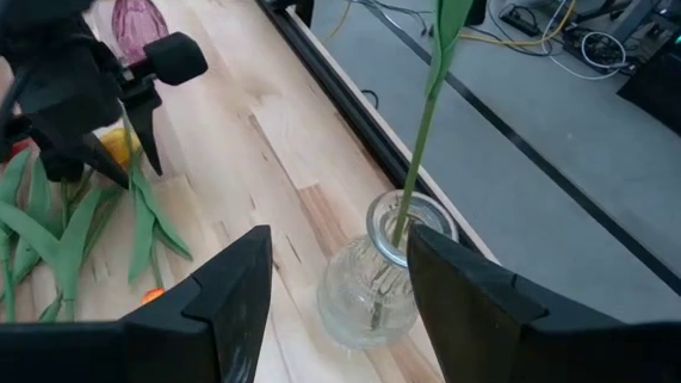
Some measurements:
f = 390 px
If the robot turned its wrist camera as little as possible so that the purple vase just slipped out of view, would it turn right or left?
right
Suppose a hand presses on the camera-view right side of the purple vase and shoves it sideways; will the purple vase go toward the gripper or away from the gripper?
away from the gripper
